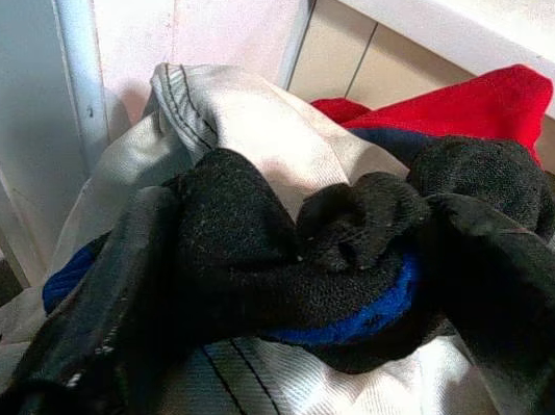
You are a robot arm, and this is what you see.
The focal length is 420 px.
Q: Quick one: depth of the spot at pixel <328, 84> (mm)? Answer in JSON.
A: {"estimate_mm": 394}
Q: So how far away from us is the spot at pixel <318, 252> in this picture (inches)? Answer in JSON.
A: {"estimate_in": 2.8}
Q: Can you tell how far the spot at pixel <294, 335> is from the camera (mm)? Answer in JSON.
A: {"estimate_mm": 69}
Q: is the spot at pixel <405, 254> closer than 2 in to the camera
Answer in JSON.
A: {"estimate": false}
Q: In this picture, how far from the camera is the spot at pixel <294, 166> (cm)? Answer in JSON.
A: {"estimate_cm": 12.1}
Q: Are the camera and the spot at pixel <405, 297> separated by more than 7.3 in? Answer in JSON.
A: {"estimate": false}
